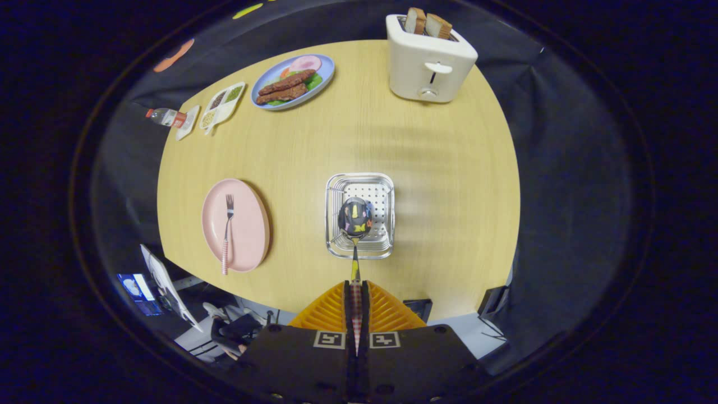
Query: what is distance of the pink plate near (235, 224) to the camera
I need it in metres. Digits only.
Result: 0.310
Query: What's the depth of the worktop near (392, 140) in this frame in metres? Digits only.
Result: 0.293
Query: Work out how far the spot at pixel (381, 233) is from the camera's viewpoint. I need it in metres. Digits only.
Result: 0.290
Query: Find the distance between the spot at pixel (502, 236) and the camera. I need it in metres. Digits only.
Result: 0.276
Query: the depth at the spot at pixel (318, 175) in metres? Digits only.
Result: 0.304
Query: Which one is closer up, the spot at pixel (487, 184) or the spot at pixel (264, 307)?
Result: spot at pixel (487, 184)
